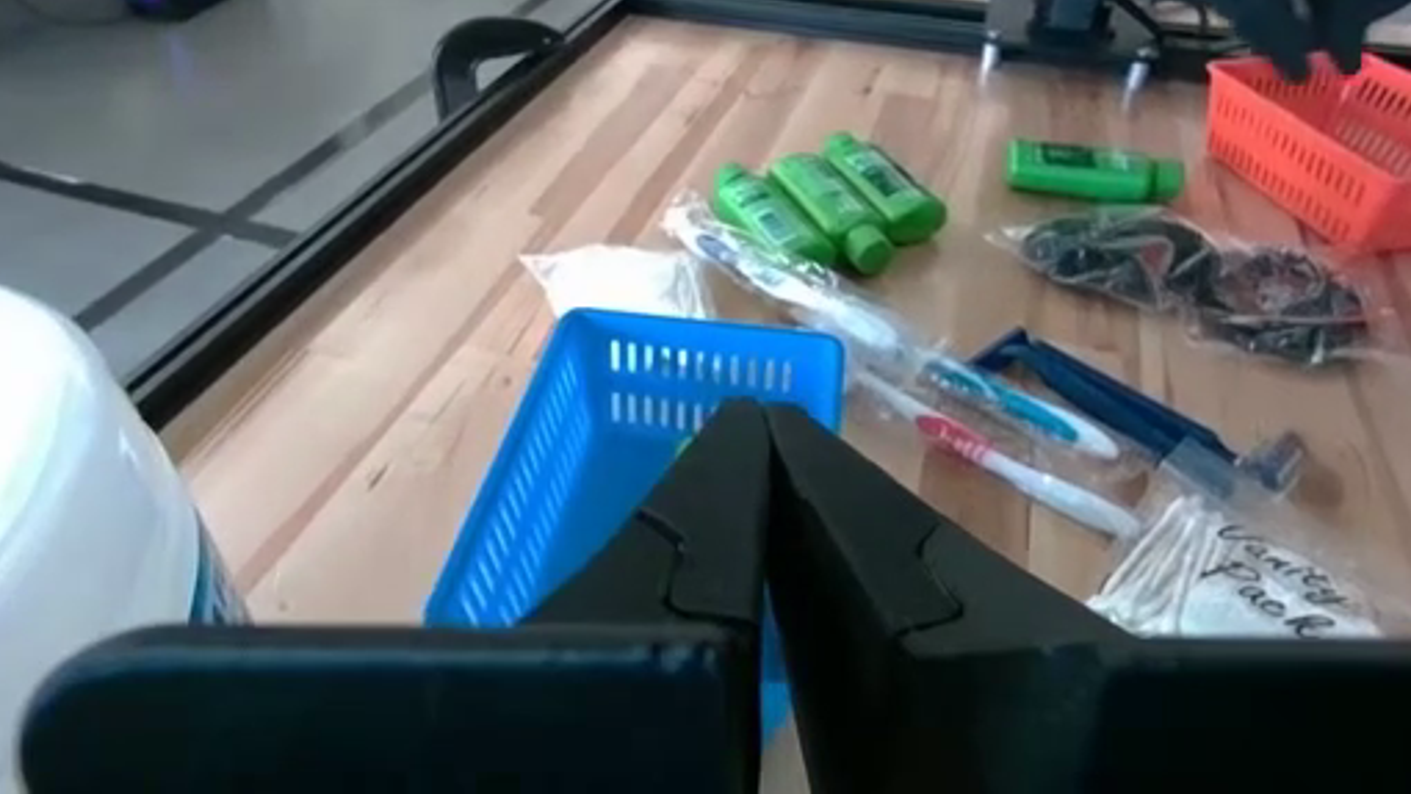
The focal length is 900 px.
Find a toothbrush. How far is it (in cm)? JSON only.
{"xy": [947, 435], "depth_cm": 38.0}
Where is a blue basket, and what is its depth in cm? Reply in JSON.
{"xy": [634, 377], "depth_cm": 37.3}
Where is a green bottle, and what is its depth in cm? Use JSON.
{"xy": [911, 211], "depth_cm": 49.1}
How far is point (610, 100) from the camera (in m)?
0.672
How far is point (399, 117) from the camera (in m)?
2.798
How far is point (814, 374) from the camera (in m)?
0.354
